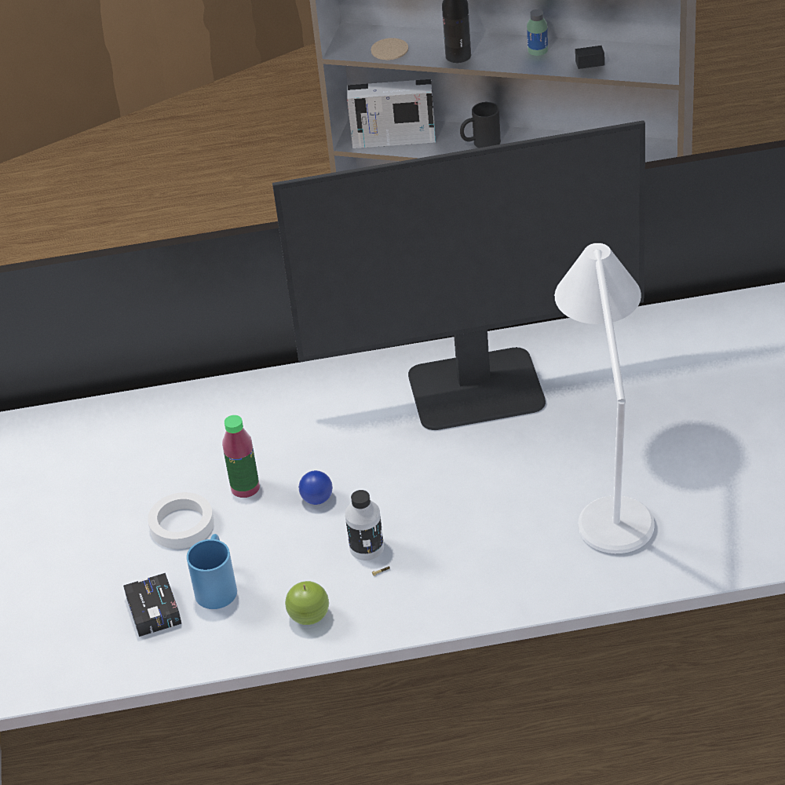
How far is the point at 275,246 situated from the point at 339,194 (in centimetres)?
30.3

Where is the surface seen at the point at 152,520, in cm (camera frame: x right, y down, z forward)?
(-39.5, 21.0, 323.1)

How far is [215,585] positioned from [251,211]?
2.15 m

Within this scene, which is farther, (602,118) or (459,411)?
(602,118)

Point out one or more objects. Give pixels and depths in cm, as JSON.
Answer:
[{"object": "mug", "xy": [212, 573], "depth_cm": 305.2}, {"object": "ball", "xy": [315, 487], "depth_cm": 322.3}]

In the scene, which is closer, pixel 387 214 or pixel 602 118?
pixel 387 214

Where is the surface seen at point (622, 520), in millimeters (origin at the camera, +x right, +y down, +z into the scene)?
(370, 205, 3155)

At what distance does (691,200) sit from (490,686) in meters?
1.05

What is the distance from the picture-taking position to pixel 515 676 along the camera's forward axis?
387.0 cm

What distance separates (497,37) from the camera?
181.07 inches

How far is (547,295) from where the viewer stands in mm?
3319

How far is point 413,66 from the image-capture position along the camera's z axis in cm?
454.0

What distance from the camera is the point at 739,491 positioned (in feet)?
10.52

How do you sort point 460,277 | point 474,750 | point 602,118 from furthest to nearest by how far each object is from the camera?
point 602,118, point 474,750, point 460,277

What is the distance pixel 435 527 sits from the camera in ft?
10.50

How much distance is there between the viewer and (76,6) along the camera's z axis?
5.17 m

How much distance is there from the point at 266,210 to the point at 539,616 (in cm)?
225.5

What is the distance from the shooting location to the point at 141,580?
312.5cm
